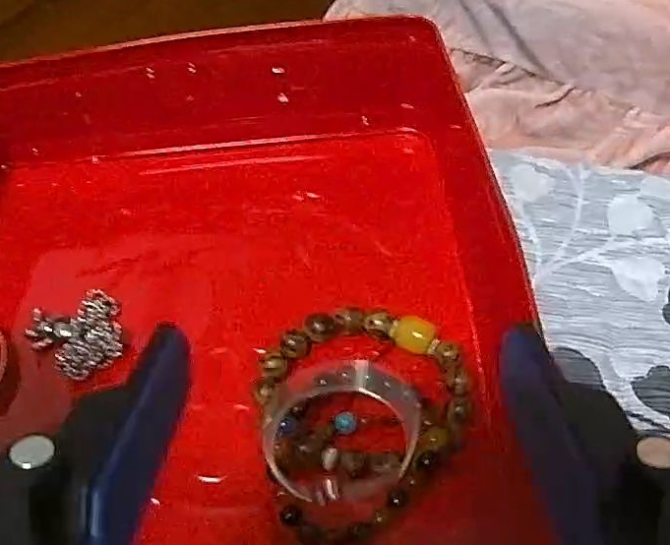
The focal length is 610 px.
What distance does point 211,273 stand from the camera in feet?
0.827

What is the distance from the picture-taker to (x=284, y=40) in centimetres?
25.1

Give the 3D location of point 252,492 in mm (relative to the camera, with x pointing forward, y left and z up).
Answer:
(194, 28, -75)

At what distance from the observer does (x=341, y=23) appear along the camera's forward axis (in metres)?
0.245

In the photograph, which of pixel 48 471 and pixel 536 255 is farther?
pixel 536 255

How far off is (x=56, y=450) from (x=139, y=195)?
220mm

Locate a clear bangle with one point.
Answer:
[344,433]

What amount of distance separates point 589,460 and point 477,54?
600 millimetres

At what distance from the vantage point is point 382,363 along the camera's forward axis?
0.217 m

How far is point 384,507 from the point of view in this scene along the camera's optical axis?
0.186 m

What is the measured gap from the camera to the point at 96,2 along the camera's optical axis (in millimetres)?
1362

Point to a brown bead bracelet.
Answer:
(448, 364)

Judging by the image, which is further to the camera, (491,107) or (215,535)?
(491,107)

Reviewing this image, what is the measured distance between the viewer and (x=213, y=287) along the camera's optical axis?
0.814 feet

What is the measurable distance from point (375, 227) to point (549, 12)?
39.8cm

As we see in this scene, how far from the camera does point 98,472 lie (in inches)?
3.08

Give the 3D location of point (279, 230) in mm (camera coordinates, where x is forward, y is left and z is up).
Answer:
(265, 24, 18)

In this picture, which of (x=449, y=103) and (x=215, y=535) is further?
(x=449, y=103)

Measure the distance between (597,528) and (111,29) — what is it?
1.456m
